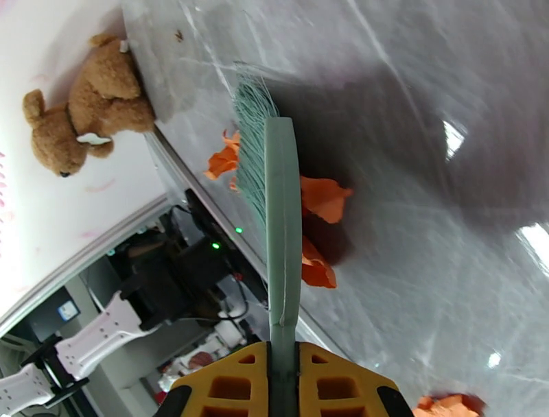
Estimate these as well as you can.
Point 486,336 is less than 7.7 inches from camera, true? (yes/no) Yes
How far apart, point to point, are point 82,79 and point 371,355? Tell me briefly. roughly 18.5 inches
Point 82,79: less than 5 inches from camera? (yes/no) No
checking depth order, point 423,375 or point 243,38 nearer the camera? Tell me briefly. Point 243,38, I think.
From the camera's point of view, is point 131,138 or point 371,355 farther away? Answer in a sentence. Point 131,138 is the farther one.
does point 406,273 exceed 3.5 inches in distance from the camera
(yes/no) Yes
